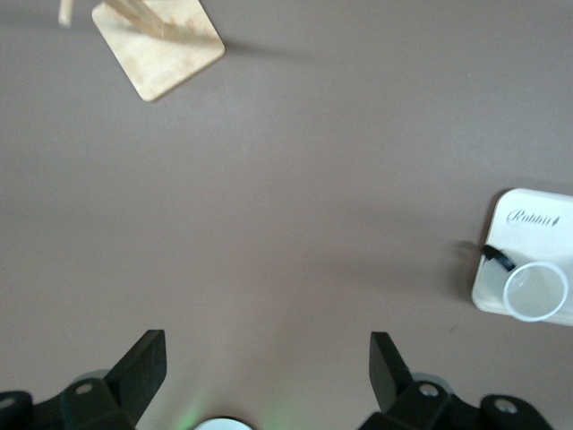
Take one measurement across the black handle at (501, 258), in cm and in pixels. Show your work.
True size ≈ 6.0 cm
Endpoints: (482, 248), (515, 266)
Apparent size = √((515 − 482)² + (266 − 248)²) = 38 px
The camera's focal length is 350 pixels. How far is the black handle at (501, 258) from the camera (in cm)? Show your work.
Distance = focal length × true size ÷ apparent size = 350 × 6.0 ÷ 38 = 55.3 cm
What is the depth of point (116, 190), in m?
0.606
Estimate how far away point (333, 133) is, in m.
0.577
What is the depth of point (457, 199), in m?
0.590
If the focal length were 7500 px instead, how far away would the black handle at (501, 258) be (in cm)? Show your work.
Distance = focal length × true size ÷ apparent size = 7500 × 6.0 ÷ 38 = 1184.2 cm
